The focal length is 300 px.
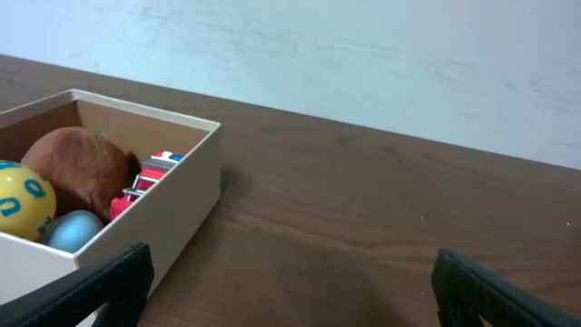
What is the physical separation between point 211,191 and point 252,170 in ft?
0.331

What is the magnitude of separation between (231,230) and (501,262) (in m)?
0.308

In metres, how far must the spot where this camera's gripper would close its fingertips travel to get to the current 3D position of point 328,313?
0.191

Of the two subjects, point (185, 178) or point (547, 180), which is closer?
point (185, 178)

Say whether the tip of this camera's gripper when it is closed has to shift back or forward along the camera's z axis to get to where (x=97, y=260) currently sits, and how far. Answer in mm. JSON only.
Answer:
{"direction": "forward", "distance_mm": 75}

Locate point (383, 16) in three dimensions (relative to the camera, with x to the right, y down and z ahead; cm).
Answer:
(16.0, -24.3, 48.9)

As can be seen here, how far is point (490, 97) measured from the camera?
52.2cm

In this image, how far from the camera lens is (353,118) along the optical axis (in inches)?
23.27

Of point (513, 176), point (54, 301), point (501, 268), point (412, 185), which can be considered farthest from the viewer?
point (513, 176)

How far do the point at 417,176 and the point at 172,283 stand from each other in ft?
1.245

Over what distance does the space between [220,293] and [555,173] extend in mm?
626

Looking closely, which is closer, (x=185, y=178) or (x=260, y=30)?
(x=185, y=178)

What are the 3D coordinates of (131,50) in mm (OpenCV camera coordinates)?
(-326, -233, 609)

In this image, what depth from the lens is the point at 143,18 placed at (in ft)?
1.866

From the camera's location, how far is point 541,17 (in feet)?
1.480

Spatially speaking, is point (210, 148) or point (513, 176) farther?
point (513, 176)

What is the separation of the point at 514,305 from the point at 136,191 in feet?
0.879

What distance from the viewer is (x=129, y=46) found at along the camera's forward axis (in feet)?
1.985

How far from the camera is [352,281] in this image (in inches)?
11.28

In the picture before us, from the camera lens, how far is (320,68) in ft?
1.812

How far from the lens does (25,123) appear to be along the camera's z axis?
0.937ft

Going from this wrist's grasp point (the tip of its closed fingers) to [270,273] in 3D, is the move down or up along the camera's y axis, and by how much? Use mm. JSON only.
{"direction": "down", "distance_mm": 72}

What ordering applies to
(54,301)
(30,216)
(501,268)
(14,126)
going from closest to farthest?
(54,301), (30,216), (14,126), (501,268)

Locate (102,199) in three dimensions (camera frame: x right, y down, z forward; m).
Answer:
(-0.168, 0.033, 0.264)

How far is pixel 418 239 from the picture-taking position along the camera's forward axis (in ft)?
1.139

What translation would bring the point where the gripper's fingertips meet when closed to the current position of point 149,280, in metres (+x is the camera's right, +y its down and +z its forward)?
(-0.045, 0.004, 0.001)

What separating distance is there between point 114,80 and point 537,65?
802mm
